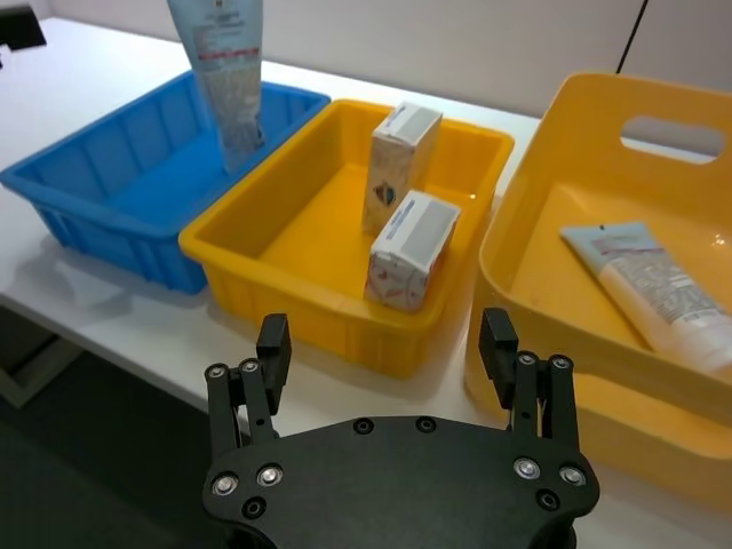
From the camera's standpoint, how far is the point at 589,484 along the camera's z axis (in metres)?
0.104

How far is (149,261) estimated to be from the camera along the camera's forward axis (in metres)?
0.340

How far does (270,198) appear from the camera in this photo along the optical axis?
1.199 ft

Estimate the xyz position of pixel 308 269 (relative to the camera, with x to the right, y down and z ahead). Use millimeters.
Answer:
(-49, -3, 369)

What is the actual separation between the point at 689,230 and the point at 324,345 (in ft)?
1.117

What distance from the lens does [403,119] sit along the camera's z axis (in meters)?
0.332

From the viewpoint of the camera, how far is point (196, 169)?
1.526 ft

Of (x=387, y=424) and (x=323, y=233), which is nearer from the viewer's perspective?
(x=387, y=424)

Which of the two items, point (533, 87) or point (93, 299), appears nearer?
point (93, 299)

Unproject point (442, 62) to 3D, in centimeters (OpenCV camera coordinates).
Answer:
(9.1, -25.8, 55.0)

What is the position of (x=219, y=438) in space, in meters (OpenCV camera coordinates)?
(-0.045, 0.050, 0.134)

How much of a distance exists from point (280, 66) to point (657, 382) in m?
0.624

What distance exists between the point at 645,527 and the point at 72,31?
3.213ft

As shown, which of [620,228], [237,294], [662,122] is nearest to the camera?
[237,294]

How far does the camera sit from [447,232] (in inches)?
9.86

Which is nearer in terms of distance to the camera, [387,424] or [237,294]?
[387,424]

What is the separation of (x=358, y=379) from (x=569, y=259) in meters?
0.209

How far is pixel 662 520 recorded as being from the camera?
242 millimetres

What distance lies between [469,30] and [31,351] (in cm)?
118.5

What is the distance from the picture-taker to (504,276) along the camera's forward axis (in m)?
0.341

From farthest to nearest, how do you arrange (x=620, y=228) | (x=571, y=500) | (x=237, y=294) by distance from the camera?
(x=620, y=228)
(x=237, y=294)
(x=571, y=500)

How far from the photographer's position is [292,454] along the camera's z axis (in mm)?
115

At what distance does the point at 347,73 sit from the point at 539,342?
0.526 m
